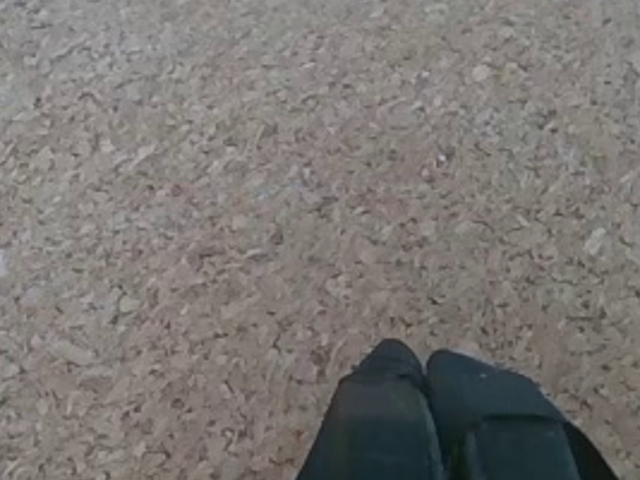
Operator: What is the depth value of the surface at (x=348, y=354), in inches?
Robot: 4.3
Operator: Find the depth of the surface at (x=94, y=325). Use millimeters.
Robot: 114
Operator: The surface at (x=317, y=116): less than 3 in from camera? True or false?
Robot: false
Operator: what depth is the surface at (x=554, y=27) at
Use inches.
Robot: 5.9
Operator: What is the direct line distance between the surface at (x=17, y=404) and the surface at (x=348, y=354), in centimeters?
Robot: 3.8
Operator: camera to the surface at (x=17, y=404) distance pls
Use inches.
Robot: 4.2
